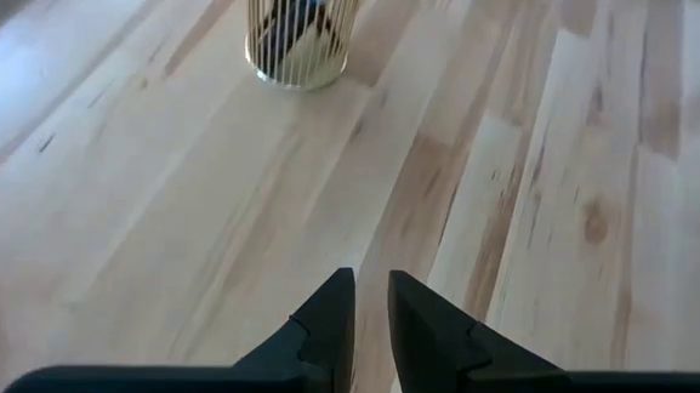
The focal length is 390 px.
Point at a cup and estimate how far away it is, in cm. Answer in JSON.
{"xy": [301, 44], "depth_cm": 26.3}
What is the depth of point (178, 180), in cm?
25.0
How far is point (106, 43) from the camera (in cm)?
27.9
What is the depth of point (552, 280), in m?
0.27
